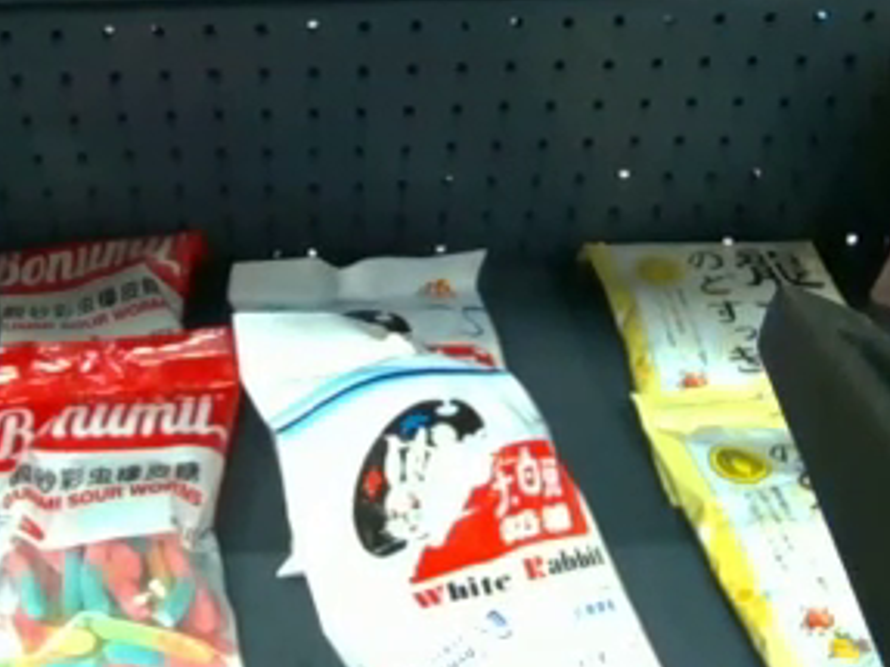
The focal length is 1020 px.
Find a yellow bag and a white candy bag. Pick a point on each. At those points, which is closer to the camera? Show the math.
Yellow bag: at (724, 451), depth ≈ 47.6 cm
White candy bag: at (482, 625), depth ≈ 39.3 cm
Comparison: 39.3 < 47.6
Closer: white candy bag
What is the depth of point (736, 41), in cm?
50.1
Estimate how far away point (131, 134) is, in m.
0.53
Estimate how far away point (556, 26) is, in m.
0.49
